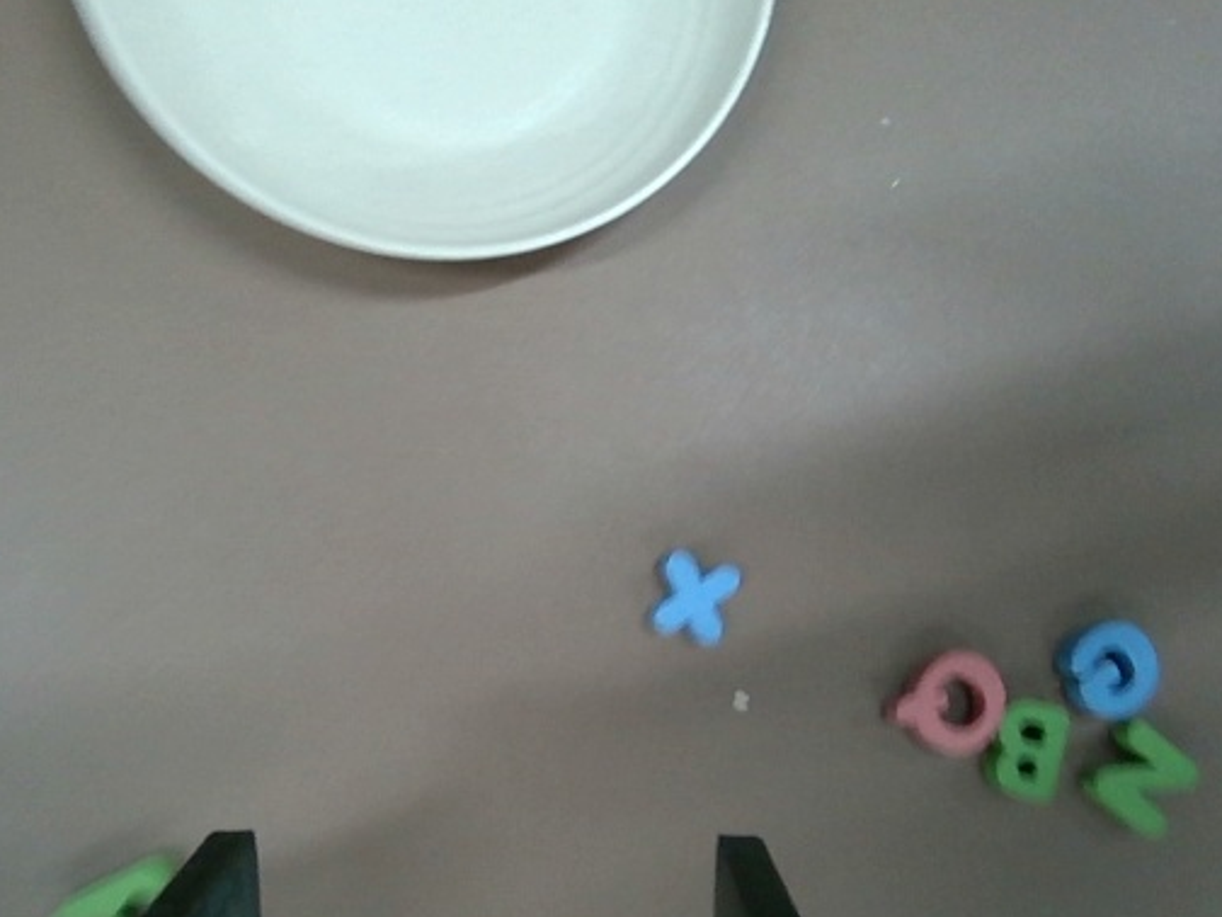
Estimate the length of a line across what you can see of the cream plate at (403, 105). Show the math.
Physical size: about 16.1 cm
Edges: (136, 106), (731, 106)
Size in the image = 731 - 136 = 595 px
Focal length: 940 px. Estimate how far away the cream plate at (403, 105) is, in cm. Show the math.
Depth = focal length * physical size / size in the image = 940 * 16.1 / 595 = 25.4 cm
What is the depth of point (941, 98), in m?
0.305
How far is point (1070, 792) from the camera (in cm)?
31.6
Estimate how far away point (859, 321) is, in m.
0.302
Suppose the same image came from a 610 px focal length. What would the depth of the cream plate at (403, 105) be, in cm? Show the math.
Depth = focal length * physical size / size in the image = 610 * 16.1 / 595 = 16.5 cm
